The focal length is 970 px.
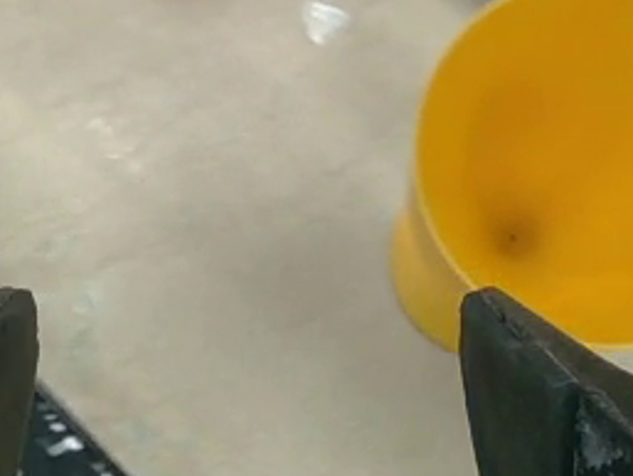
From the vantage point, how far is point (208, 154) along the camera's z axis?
38.0 centimetres

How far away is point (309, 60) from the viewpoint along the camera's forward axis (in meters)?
0.39

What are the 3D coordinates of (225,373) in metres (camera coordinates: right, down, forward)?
(-0.035, 0.051, 0.366)

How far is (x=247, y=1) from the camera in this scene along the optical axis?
1.281 ft

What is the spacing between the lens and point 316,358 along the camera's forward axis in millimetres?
367

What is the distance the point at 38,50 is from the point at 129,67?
0.127 feet

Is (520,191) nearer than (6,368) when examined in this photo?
No

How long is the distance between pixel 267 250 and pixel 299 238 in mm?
13

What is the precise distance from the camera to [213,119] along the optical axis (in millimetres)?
382

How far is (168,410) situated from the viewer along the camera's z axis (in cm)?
36.3

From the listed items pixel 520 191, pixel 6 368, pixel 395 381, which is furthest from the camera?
pixel 395 381

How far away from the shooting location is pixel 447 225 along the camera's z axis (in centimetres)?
22.2

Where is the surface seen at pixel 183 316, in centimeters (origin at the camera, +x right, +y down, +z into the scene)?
(-5.1, 3.0, 36.9)

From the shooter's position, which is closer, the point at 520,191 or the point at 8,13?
the point at 520,191

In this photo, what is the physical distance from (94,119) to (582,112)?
203 mm

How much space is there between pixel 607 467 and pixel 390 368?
0.908 feet

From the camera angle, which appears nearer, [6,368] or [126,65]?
[6,368]

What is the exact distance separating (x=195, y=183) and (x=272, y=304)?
0.184ft

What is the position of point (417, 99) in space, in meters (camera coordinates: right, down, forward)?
(0.039, -0.055, 0.384)

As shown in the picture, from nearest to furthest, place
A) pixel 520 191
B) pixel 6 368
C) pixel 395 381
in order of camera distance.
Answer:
pixel 6 368
pixel 520 191
pixel 395 381

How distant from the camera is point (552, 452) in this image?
0.350 feet

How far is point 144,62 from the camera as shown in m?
0.39

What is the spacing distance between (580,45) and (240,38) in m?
0.18
